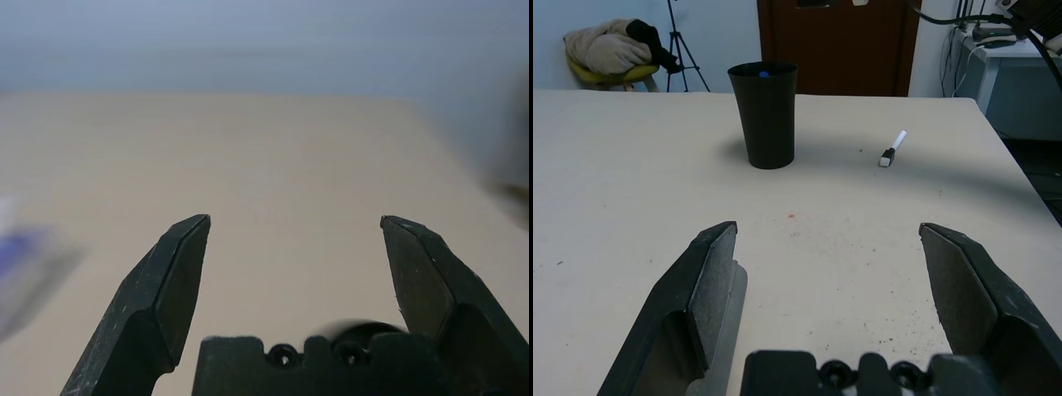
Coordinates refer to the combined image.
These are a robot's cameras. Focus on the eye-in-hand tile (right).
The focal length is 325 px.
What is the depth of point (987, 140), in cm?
43.2
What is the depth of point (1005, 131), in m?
1.872
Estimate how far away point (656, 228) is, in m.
0.313
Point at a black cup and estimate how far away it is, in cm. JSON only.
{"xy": [763, 116], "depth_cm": 35.3}
